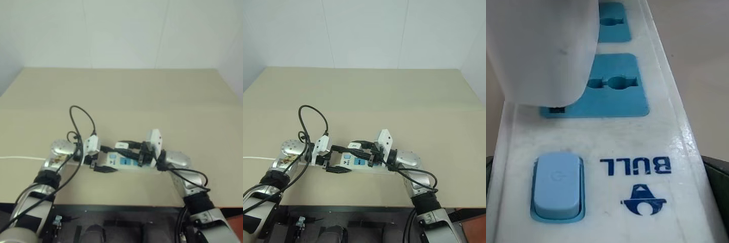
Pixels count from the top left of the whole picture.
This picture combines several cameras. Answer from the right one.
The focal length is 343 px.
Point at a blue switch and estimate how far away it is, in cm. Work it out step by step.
Location: (558, 187)
Endpoints: (532, 186), (583, 186)
Size in the image = 583 - 532 = 51 px
True size ≈ 1.3 cm
Depth = focal length * true size / size in the image = 343 * 1.3 / 51 = 8.7 cm
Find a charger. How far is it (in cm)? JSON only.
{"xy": [529, 21], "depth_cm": 6.9}
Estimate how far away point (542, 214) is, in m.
0.079
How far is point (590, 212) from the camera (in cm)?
8.1
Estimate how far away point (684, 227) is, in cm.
7.6
